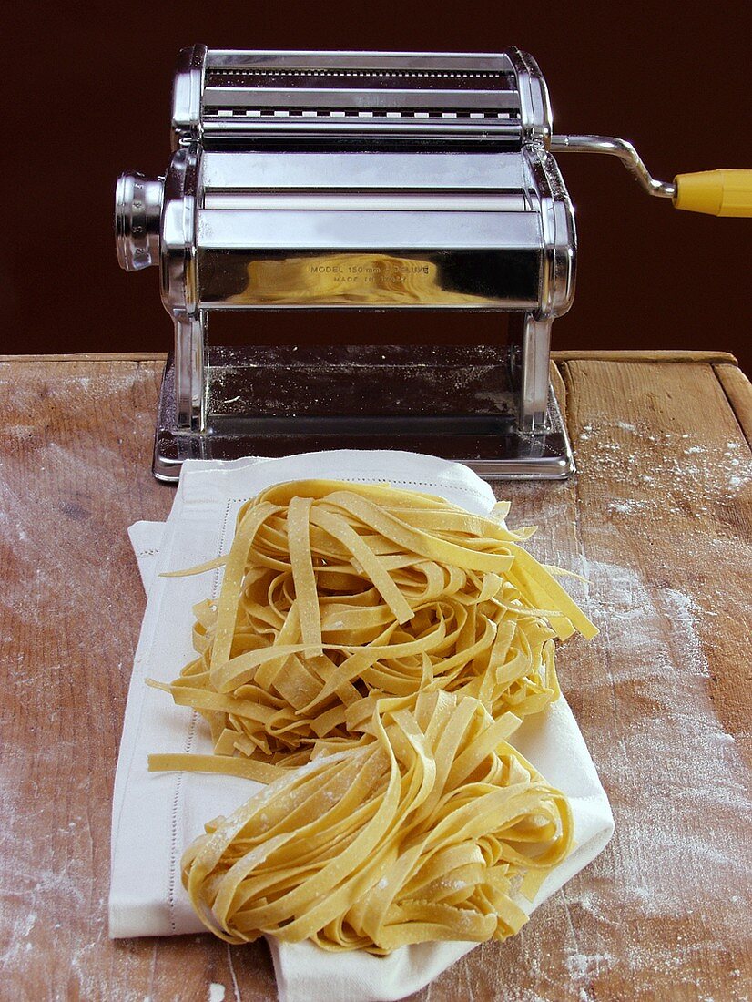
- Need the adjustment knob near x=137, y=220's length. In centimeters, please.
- About 4.9cm.
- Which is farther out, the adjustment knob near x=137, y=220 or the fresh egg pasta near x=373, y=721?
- The adjustment knob sits farther back.
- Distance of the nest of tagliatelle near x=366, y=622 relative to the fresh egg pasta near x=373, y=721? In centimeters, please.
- ~5.4cm
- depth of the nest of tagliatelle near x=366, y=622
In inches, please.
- It's roughly 31.8in from the lens.
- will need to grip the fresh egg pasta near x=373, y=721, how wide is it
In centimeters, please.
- My estimate is 19.2cm.
